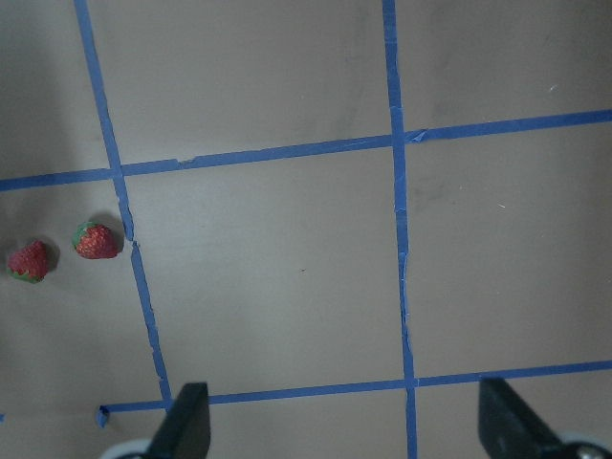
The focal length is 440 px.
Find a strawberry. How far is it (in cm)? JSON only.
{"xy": [29, 262], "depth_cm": 38.0}
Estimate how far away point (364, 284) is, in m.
0.407
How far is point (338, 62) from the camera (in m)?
0.355
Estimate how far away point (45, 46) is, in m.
0.355
